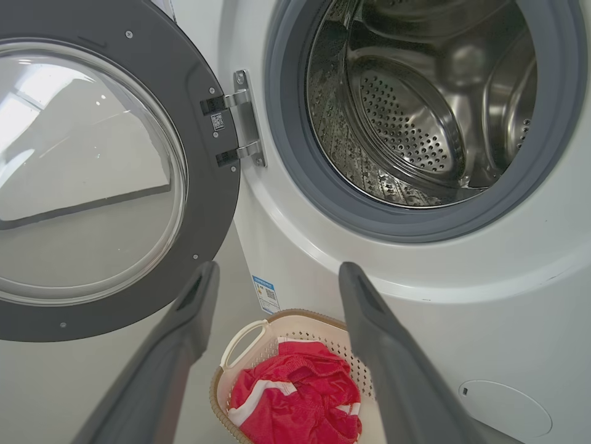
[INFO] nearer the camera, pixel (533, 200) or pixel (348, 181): Pixel (533, 200)
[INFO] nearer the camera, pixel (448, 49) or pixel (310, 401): Pixel (310, 401)
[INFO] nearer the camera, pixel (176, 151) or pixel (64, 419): Pixel (176, 151)
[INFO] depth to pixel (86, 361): 63.8 centimetres
